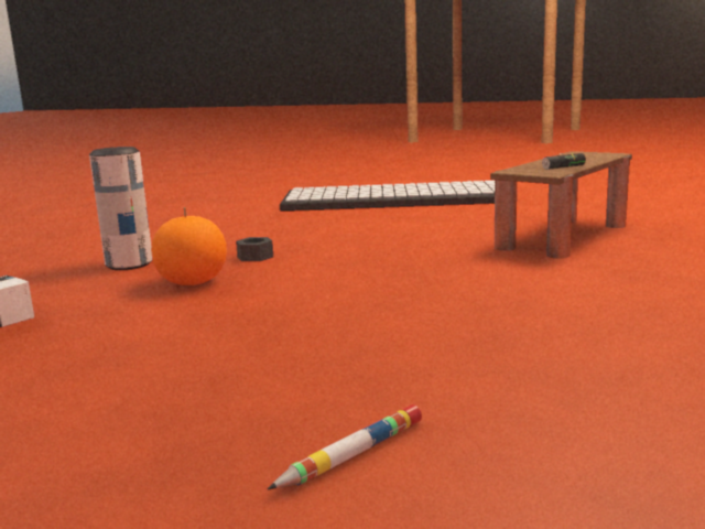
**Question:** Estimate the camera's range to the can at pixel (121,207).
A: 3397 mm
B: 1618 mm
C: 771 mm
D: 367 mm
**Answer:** C

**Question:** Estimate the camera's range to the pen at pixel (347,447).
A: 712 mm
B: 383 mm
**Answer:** B

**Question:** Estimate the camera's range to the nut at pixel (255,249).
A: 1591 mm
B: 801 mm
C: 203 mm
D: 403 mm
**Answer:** B

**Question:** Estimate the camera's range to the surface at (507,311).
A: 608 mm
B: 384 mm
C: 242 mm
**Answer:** A

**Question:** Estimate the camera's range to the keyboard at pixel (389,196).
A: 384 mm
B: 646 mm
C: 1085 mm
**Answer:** C

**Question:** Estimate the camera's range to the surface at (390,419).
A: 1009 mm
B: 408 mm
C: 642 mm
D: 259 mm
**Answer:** B

